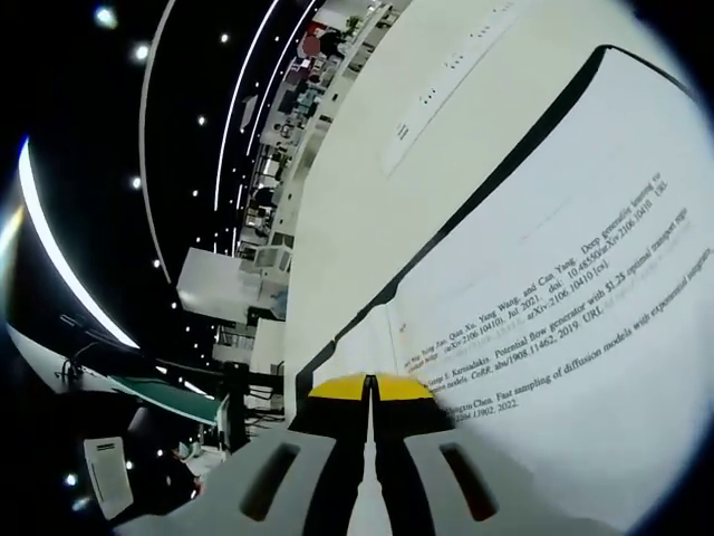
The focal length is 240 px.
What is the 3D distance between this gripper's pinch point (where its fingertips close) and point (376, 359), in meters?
0.03

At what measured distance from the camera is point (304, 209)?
2.343ft

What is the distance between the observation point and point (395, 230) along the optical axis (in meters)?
0.18

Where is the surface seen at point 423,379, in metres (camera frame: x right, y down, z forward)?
(0.029, 0.053, 0.108)

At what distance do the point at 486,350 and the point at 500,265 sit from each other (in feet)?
0.11

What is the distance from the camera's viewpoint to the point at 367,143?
297 millimetres

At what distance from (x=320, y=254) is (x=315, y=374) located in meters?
0.19

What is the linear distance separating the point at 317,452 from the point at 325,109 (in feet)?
7.20

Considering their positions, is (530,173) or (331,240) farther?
(331,240)

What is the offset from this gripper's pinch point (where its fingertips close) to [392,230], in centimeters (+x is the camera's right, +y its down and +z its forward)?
(1.7, -9.6, 6.3)

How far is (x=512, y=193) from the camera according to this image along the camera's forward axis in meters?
0.08

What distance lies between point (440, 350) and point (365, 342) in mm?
83

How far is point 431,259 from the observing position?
0.12 metres

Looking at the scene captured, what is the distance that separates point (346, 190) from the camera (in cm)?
33.2

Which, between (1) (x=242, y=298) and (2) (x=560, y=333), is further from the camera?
(1) (x=242, y=298)

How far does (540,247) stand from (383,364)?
11.4 cm

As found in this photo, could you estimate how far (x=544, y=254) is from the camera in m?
0.07

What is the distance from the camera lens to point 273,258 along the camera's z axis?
2987mm

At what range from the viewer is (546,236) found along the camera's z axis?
6.6cm

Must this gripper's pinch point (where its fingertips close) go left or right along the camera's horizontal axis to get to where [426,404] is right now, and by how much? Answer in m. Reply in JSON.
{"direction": "right", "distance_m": 0.020}

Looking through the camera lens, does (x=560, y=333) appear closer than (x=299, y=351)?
Yes

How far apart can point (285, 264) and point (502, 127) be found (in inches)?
125.47

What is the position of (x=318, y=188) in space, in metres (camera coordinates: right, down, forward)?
(-0.122, -0.216, 0.563)

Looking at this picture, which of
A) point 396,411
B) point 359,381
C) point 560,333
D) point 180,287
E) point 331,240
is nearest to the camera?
point 560,333

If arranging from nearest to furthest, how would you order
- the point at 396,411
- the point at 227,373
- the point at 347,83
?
the point at 396,411
the point at 227,373
the point at 347,83

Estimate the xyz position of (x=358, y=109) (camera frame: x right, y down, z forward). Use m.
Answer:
(-0.016, -0.341, 0.408)

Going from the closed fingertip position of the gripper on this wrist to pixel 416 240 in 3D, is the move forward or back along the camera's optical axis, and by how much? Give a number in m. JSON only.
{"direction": "forward", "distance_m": 0.029}
